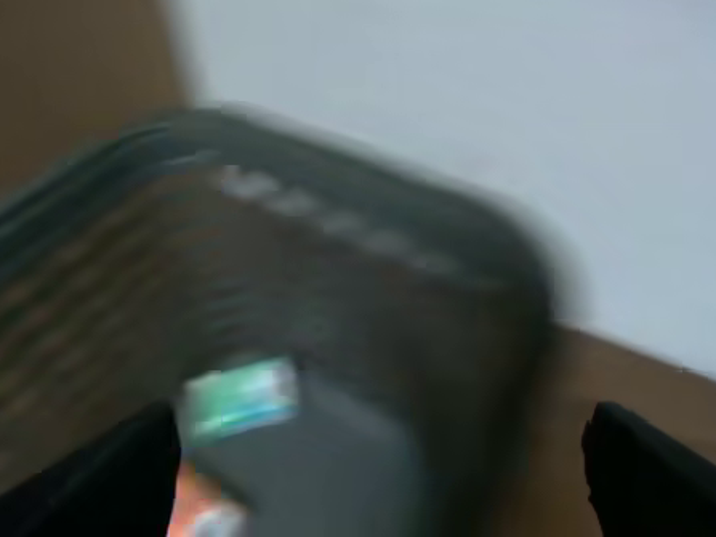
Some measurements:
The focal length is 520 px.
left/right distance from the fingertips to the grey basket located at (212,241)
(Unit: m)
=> Left 0.126 meters.
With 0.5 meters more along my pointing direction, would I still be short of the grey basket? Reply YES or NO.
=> NO.
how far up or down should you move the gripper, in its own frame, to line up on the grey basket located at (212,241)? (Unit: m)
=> Down 0.095 meters.
